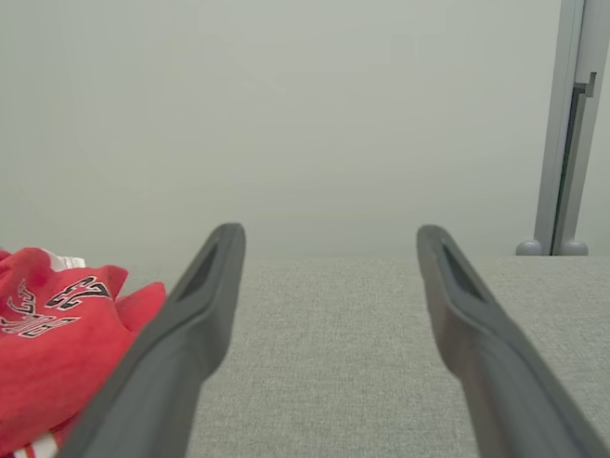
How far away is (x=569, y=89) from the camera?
0.602m

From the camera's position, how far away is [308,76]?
2.153ft

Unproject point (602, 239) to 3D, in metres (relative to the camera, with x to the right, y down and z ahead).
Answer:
(0.471, 0.018, 0.679)

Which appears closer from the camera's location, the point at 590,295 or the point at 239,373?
the point at 239,373

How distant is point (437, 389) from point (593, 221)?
0.550 m

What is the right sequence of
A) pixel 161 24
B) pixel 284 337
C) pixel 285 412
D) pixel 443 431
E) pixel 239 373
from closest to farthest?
pixel 443 431, pixel 285 412, pixel 239 373, pixel 284 337, pixel 161 24

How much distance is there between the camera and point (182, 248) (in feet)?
2.647

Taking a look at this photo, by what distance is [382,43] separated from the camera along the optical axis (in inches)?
24.32

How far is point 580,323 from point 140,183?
67.6cm

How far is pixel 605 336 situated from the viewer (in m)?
0.301

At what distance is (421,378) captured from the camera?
0.943ft

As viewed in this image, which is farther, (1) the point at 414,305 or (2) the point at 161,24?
(2) the point at 161,24

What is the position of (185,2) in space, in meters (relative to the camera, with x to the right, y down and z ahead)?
(-0.169, -0.320, 0.641)

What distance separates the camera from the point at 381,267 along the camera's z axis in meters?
0.450

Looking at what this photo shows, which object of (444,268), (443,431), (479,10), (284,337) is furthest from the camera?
(479,10)

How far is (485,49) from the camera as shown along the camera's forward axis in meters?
0.598

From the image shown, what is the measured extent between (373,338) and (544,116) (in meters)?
0.478

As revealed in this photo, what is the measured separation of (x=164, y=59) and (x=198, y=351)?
2.253 feet

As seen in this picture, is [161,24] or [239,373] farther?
[161,24]

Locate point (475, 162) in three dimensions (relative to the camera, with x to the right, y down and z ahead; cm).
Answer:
(25.9, -10.0, 66.4)

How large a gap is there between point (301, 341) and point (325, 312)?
41mm

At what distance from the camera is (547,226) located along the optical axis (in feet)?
2.261

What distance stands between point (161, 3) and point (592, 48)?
60.6 centimetres
